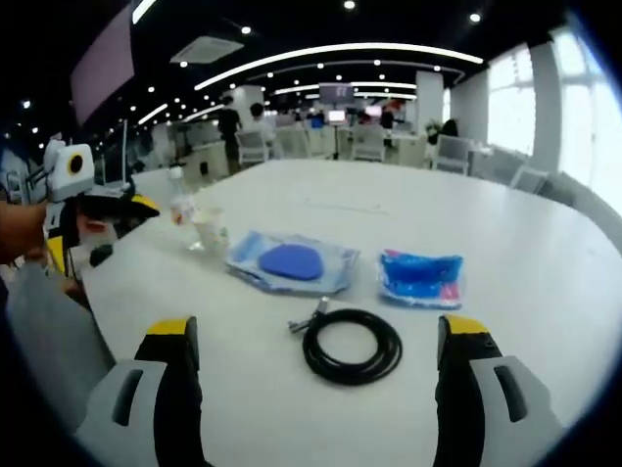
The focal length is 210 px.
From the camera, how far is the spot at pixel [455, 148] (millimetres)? Depth: 1928 millimetres.
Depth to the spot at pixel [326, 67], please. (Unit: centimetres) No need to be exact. It's roughly 409 centimetres from the lens.
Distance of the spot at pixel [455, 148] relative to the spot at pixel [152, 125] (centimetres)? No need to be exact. About 588 centimetres.
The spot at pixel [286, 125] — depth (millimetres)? Looks like 3339 millimetres.
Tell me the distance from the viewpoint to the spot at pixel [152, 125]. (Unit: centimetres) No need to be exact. Looks like 333 centimetres.
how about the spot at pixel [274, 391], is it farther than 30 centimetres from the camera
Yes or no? no
